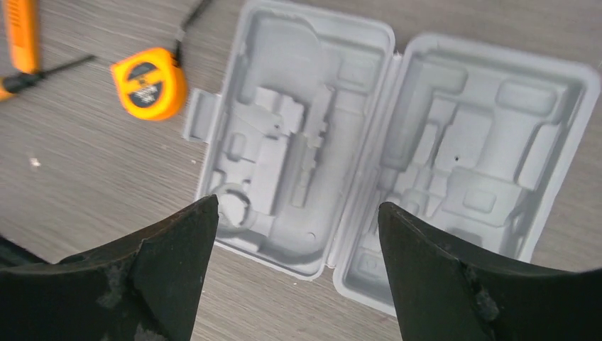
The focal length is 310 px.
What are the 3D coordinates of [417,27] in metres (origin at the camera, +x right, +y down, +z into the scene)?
(0.088, -0.110, 0.232)

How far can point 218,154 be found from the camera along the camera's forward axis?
26.3 centimetres

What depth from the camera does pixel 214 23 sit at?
10.67 inches

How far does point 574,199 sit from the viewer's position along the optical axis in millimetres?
217

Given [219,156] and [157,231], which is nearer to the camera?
[157,231]

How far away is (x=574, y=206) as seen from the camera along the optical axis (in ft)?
0.71

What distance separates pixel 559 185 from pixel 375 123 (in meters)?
0.13

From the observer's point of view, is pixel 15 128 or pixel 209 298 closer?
pixel 209 298

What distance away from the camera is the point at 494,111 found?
0.734 ft

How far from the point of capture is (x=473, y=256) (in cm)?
8.0

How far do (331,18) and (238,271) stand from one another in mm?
229

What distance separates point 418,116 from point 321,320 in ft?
0.63

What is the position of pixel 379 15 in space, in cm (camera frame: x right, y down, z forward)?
(6.0, -12.2, 23.8)

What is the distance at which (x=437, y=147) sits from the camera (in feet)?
0.74

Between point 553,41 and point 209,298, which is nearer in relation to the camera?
point 553,41

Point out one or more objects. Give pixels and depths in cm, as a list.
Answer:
- orange tape measure [148,89]: 26.8 cm

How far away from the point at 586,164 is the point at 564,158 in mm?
28

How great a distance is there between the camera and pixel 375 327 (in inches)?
10.15
